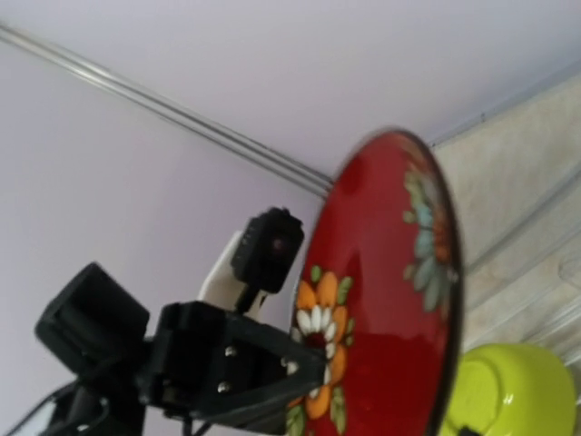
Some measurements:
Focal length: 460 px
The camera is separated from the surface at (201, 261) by 83.3 cm.
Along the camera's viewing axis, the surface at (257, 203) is 90.1 cm out.
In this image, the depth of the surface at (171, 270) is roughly 80.5 cm.
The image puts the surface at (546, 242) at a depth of 39.5 cm.
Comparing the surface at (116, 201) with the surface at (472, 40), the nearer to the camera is the surface at (472, 40).
